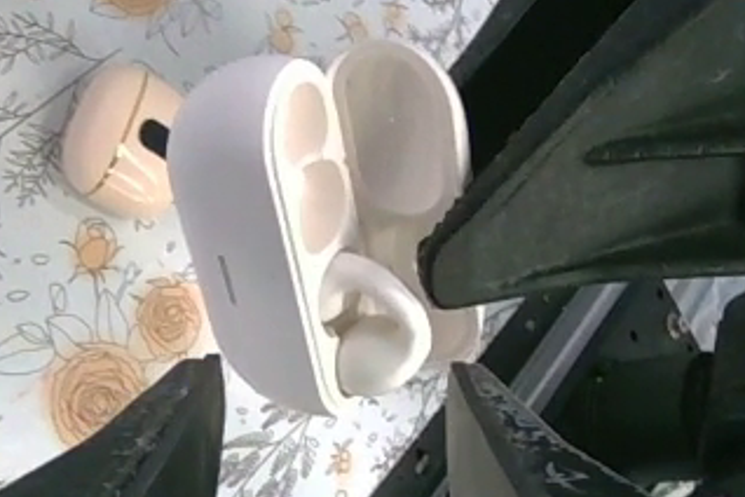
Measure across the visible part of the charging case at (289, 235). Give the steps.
True size ≈ 4.2 cm
Endpoints: (189, 248), (440, 216)
Apparent size = sqrt((440 - 189)^2 + (248 - 216)^2) = 253 px
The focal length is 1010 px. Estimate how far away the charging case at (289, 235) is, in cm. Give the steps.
Depth = focal length * true size / apparent size = 1010 * 4.2 / 253 = 16.8 cm
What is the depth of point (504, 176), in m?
0.165
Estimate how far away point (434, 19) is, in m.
0.513
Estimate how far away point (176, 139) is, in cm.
16.0
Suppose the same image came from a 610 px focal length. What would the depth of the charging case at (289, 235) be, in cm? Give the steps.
Depth = focal length * true size / apparent size = 610 * 4.2 / 253 = 10.1 cm
